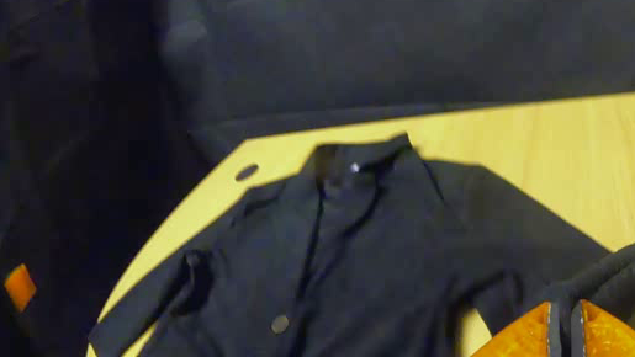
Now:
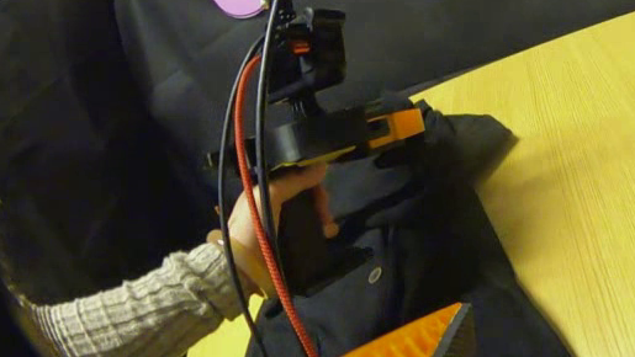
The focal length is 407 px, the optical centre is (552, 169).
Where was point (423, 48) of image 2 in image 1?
[434, 67]
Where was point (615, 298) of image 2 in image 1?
out of view
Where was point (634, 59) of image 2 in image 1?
out of view
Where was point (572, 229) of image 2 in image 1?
out of view
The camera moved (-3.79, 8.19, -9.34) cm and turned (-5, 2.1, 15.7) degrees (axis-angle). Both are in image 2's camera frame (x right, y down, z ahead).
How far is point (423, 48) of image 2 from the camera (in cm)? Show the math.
In image 1: (434, 67)
Lens distortion: too large to triangulate
Depth ≈ 77.7 cm
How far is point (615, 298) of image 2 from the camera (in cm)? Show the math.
In image 1: out of view, so can't triangulate
Depth ≈ 29.3 cm
